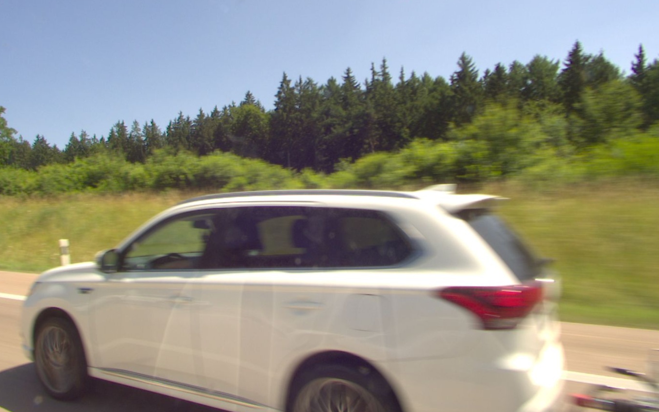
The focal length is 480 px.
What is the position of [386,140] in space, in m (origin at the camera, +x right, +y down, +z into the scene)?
(9.15, -10.42, 80.29)

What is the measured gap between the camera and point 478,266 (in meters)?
2.42

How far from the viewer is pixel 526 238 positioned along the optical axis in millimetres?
2534

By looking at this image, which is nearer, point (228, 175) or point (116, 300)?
point (116, 300)

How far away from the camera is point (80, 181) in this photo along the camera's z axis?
98.2 ft

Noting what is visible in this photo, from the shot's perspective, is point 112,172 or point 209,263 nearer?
point 209,263

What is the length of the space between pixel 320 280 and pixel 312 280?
0.24 ft

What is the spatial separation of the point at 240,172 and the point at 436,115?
60.5 metres

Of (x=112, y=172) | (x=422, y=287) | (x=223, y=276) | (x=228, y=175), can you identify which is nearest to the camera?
(x=422, y=287)

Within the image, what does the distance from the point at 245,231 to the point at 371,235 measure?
0.85 m

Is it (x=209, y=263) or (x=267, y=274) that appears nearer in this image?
(x=209, y=263)

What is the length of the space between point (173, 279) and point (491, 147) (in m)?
19.1

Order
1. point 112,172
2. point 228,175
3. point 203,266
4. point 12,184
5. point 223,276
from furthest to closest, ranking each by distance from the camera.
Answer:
point 12,184, point 112,172, point 228,175, point 223,276, point 203,266

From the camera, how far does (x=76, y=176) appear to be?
1199 inches

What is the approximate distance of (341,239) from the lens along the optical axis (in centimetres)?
279

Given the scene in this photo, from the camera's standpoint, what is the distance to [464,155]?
20.4 metres

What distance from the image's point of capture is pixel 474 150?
20666 millimetres

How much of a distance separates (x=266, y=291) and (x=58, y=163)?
35764mm

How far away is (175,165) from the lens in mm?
26881

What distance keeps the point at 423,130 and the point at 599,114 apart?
4101 cm

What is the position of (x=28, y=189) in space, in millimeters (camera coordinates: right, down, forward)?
(-21470, -1129, 32118)

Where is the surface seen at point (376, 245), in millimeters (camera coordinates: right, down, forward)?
(275, 229, 2888)

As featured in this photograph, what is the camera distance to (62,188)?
1175 inches
